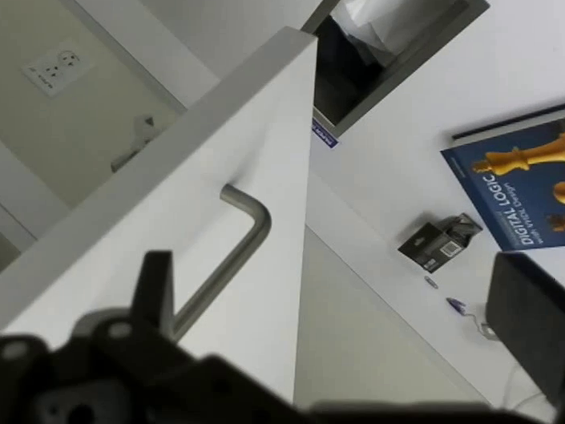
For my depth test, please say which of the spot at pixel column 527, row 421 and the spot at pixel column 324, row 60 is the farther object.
the spot at pixel column 324, row 60

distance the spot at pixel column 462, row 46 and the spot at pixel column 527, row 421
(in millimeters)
757 millimeters

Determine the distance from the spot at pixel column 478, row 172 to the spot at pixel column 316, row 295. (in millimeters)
361 millimeters

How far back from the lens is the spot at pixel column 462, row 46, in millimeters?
789 millimeters

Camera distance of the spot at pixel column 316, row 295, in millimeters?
1066 millimeters

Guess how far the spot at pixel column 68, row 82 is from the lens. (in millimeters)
1000 millimeters

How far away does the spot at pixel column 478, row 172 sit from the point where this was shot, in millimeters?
858 millimeters

